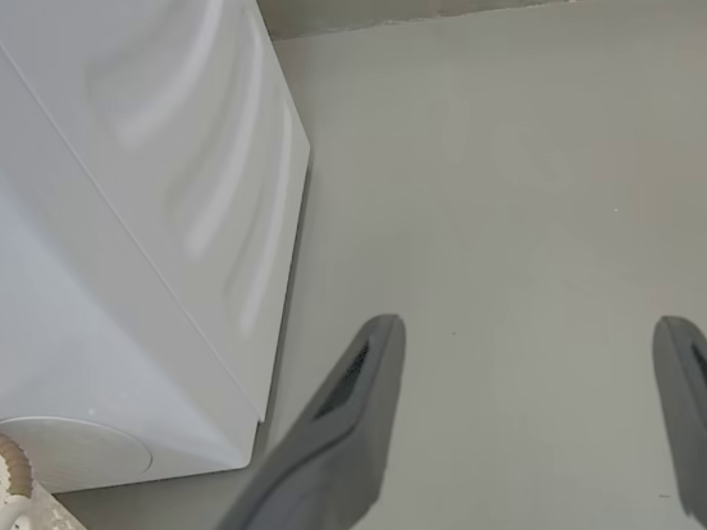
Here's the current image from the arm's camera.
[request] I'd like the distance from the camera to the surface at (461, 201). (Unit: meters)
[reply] 0.650
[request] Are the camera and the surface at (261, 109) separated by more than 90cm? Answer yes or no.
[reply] no
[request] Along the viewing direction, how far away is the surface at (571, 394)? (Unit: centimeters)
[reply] 47.4
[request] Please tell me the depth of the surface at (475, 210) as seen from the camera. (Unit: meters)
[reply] 0.637
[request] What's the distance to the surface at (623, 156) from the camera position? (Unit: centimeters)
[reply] 62.9
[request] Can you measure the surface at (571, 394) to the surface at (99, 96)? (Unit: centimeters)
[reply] 37.4
